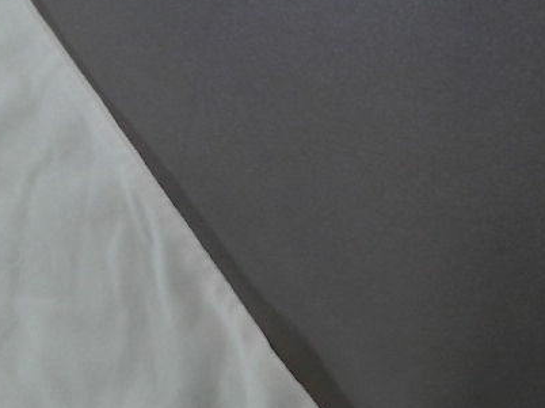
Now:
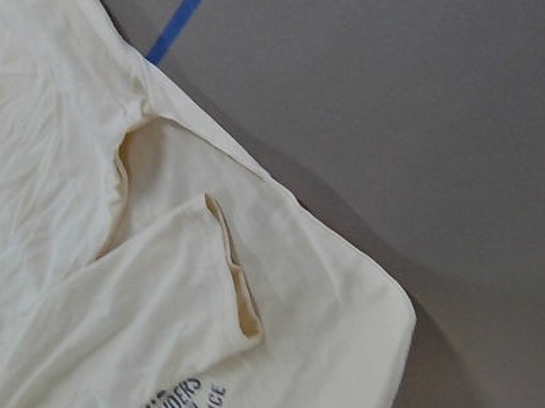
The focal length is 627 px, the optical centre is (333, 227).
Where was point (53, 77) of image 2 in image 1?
out of view
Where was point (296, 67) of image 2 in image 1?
out of view
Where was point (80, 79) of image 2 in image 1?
out of view
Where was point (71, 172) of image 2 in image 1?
out of view
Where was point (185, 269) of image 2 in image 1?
out of view
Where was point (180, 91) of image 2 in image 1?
out of view
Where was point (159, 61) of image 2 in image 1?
out of view
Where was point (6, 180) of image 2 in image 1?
out of view
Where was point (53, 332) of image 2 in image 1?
out of view
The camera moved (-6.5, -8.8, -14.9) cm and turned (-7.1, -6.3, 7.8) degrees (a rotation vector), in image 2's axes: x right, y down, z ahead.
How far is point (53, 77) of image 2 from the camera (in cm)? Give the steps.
Match in image 1: out of view, so can't triangulate
Depth by eye ≈ 40.5 cm
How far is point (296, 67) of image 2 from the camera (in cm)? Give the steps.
Match in image 1: out of view, so can't triangulate
Depth by eye ≈ 34.2 cm
